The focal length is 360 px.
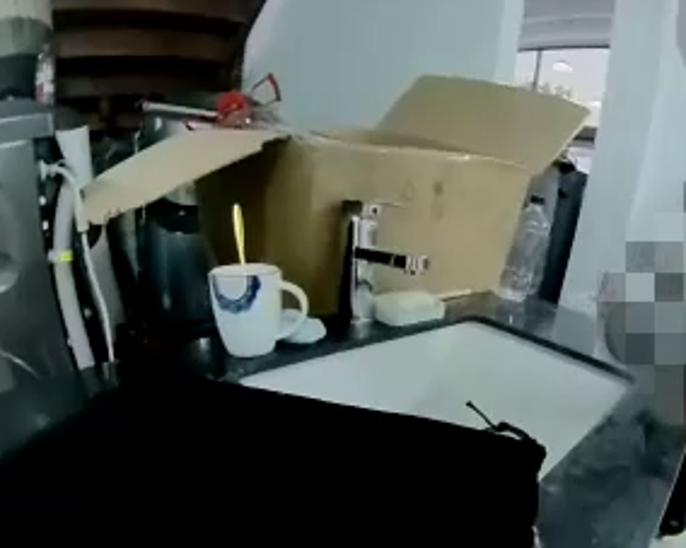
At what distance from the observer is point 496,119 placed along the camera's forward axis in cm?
91.5

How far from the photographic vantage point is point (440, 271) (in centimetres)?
69.5

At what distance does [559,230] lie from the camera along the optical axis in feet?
5.557

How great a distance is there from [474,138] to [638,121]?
42.62 inches

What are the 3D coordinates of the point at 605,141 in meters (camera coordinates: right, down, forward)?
(1.143, -0.701, 1.464)

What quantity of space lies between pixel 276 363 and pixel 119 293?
1.312 metres

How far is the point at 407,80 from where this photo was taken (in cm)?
127.5

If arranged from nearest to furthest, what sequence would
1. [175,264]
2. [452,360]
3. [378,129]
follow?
[452,360] → [378,129] → [175,264]

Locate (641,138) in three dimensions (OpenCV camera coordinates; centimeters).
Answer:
(123.9, -70.3, 132.5)

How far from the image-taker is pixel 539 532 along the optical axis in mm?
162

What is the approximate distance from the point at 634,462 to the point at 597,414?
0.089 meters

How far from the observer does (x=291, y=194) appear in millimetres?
535

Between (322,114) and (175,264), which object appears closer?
(175,264)

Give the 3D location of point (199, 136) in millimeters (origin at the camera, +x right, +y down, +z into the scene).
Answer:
(-252, -247, 668)

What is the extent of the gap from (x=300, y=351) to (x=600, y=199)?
167.5 cm

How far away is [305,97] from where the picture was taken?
1811 mm

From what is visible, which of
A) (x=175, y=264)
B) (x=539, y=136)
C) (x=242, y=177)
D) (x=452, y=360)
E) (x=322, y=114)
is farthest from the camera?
(x=322, y=114)

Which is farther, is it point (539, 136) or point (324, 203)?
point (539, 136)

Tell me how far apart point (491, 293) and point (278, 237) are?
48.9 centimetres

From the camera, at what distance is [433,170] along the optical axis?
605mm

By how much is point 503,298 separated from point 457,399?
48.6 cm

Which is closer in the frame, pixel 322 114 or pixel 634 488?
pixel 634 488

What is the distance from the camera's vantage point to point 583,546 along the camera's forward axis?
145 millimetres
